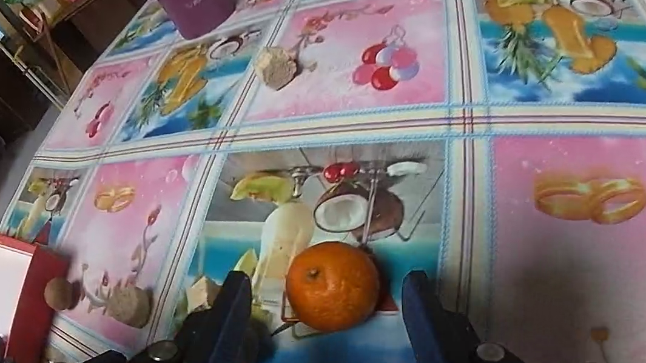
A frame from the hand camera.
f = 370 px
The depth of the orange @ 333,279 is 11.9 centimetres.
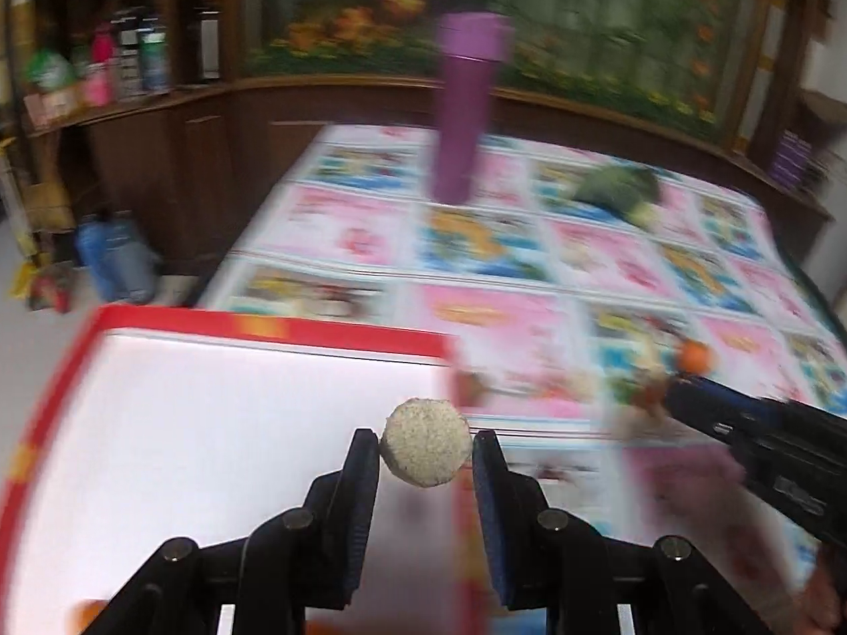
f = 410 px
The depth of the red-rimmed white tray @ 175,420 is 21.4 centimetres.
